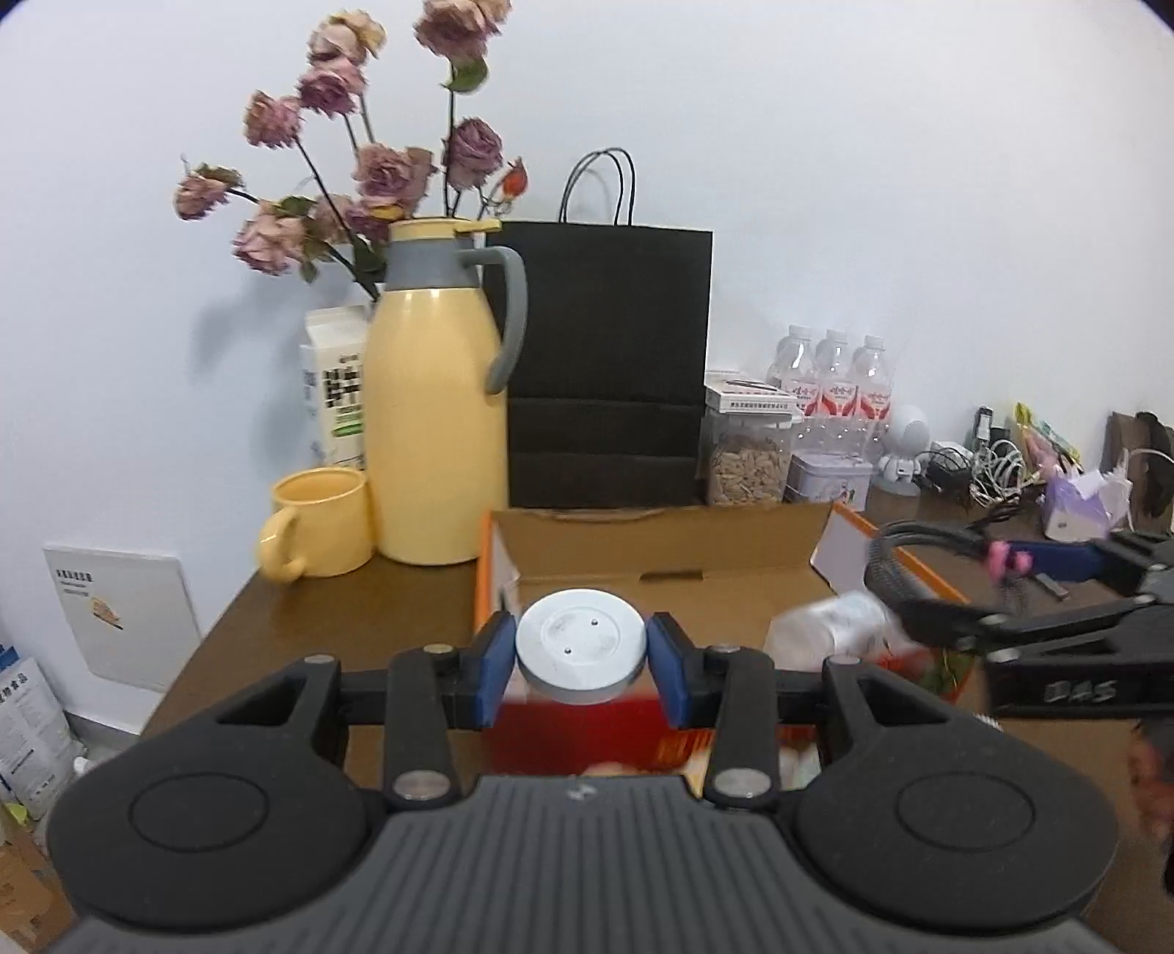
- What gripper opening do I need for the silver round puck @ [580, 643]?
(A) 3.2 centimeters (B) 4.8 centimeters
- (A) 3.2 centimeters
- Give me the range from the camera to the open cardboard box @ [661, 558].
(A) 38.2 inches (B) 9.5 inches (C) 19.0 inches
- (C) 19.0 inches
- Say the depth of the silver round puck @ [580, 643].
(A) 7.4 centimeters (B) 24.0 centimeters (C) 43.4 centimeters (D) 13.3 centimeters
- (D) 13.3 centimeters
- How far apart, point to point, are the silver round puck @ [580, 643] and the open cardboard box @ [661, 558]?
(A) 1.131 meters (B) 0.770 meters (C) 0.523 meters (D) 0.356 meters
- (D) 0.356 meters
